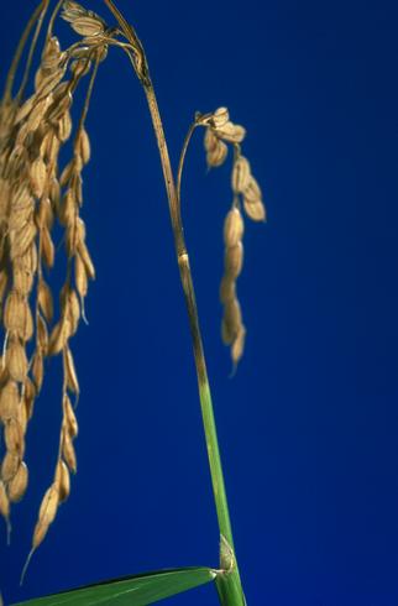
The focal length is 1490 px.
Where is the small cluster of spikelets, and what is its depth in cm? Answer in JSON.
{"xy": [234, 219], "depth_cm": 27.0}
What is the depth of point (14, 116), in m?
0.286
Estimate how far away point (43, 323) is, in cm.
30.5
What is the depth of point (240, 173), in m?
0.269
